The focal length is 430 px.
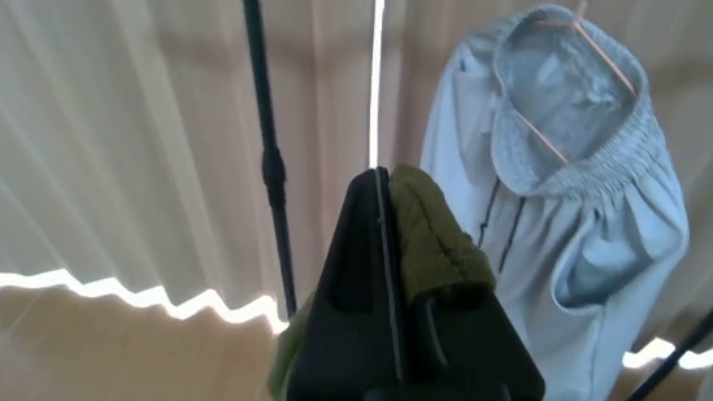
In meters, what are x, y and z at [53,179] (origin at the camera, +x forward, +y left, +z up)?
(1.006, 0.723, 0.050)

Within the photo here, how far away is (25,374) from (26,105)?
0.768 metres

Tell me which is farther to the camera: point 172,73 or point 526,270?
point 172,73

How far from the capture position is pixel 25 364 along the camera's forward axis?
1175 millimetres

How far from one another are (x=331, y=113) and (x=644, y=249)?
1.829 feet

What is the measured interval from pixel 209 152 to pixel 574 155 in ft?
2.348

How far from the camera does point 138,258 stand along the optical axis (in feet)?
3.921

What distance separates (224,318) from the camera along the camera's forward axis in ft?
4.276

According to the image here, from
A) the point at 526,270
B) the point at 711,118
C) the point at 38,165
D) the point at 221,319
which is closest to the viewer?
the point at 526,270

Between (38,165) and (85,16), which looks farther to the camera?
(38,165)

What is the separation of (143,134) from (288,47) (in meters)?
0.404

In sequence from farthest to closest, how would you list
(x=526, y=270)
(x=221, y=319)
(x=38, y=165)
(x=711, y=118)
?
1. (x=221, y=319)
2. (x=38, y=165)
3. (x=711, y=118)
4. (x=526, y=270)

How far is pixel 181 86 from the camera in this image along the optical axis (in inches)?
31.74

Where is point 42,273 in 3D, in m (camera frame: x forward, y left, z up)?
(1.293, 0.966, -0.223)

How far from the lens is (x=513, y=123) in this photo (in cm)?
53.9

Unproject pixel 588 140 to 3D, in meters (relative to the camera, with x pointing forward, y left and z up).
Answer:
(0.458, -0.252, 0.065)

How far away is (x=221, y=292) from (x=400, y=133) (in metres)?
0.762

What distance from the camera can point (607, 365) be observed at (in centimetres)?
49.3

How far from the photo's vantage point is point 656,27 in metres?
0.605

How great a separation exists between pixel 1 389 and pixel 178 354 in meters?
0.446

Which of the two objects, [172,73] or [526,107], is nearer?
[526,107]

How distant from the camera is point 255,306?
1326 mm

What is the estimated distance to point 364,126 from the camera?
82.2 cm
